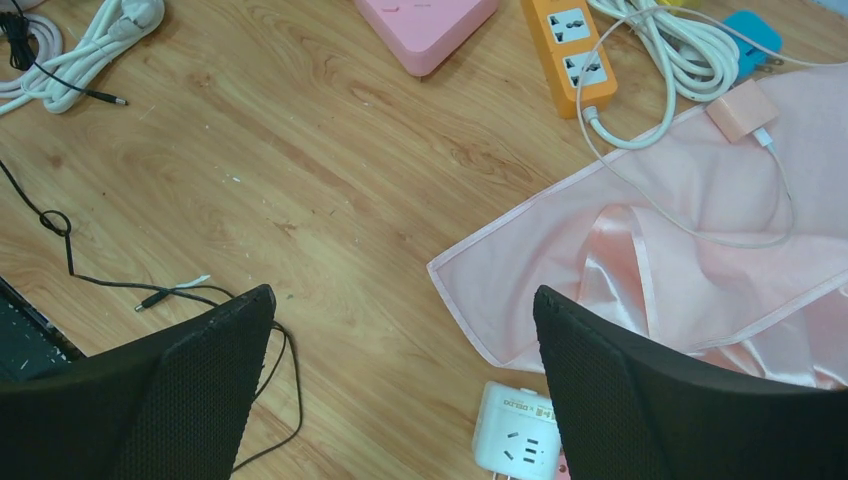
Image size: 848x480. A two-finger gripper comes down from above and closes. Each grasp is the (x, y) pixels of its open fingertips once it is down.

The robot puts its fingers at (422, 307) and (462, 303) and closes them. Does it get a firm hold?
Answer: No

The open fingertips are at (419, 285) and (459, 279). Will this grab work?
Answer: Yes

